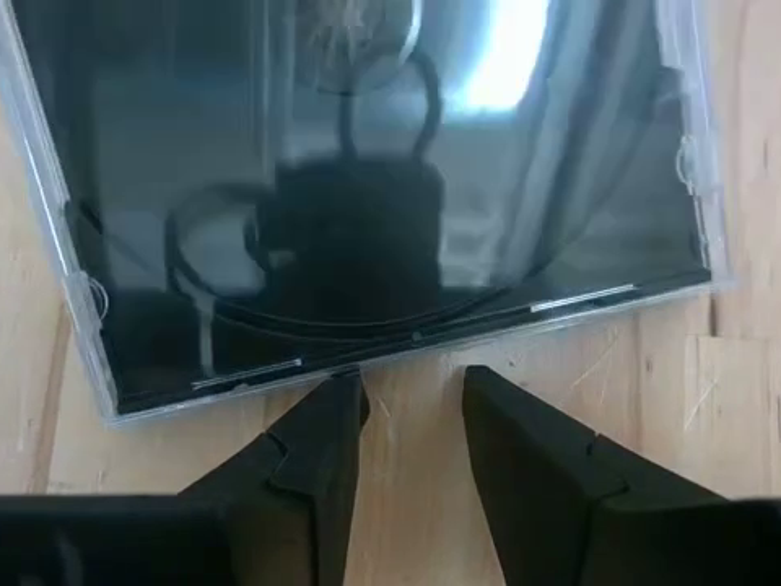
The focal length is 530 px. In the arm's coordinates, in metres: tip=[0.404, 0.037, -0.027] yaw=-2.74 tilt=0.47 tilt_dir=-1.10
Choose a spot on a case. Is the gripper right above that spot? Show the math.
Case: pixel (357, 181)
Going straight down, the gripper lands at: (412, 385)
Gap right in the image ≈ -0.011 m
Gap up in the image ≈ 0.039 m
Image right, in the arm's axes = (cos(yaw), sin(yaw)) = (cos(-2.74), sin(-2.74)) = (-0.920, -0.391)
Image up, in the arm's axes = (-sin(yaw), cos(yaw)) = (0.391, -0.920)
Move = gap right · image right + gap up · image up = -0.011 · (-0.920, -0.391) + 0.039 · (0.391, -0.920) = (0.025, -0.032) m
New position = tip + move = (0.404, 0.037) + (0.025, -0.032) = (0.429, 0.005) m
Length of the move = √(0.025² + (-0.032)²) = 0.041 m
Lined up (within 0.02 m)? 0.041 ≥ 0.02, so no
